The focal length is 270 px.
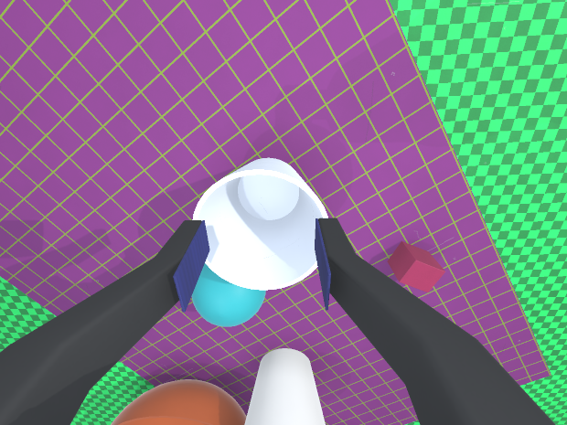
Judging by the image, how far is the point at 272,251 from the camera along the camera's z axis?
21.4 cm

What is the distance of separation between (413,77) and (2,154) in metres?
0.343

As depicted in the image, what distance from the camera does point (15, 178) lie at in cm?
23.9

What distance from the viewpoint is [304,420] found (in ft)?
0.817

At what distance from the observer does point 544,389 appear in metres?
0.358

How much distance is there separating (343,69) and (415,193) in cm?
12.3

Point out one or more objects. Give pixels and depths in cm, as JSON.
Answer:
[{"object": "ball", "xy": [225, 300], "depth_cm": 21.3}, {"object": "block", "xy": [415, 267], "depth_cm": 23.6}, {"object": "cup", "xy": [261, 226], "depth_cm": 24.1}, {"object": "bowl", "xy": [184, 406], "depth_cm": 28.4}]

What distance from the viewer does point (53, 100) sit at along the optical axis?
21.1cm

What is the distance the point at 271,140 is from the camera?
0.222m

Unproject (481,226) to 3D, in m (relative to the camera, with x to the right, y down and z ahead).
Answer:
(0.187, 0.013, 0.254)

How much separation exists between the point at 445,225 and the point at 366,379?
232mm

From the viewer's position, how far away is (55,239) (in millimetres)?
265

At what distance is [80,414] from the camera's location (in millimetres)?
394

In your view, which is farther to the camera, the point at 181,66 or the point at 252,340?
the point at 252,340

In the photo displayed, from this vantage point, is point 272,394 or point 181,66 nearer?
point 181,66

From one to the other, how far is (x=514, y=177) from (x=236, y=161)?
0.793ft

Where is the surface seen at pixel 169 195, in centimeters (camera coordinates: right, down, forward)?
(-10.3, -1.6, 24.4)

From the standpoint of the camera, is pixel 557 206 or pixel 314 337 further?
pixel 314 337
